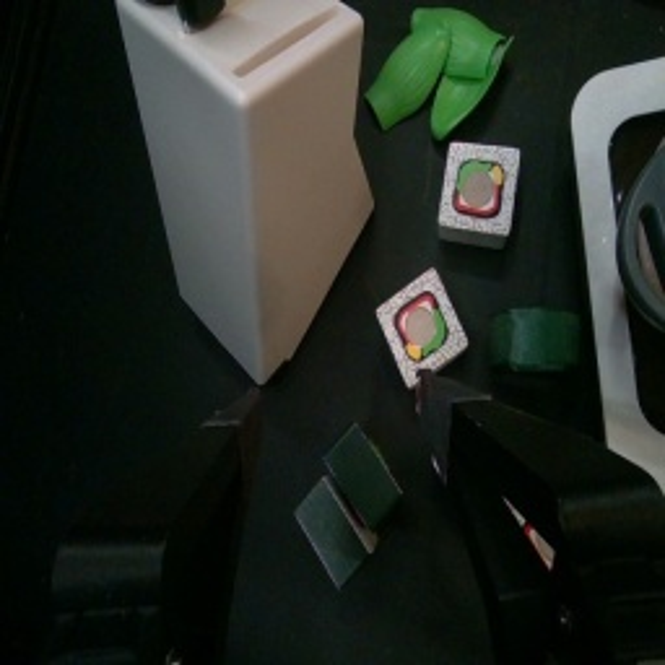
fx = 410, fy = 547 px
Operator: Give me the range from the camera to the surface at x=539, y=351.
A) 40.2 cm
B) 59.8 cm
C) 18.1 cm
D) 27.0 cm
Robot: C)
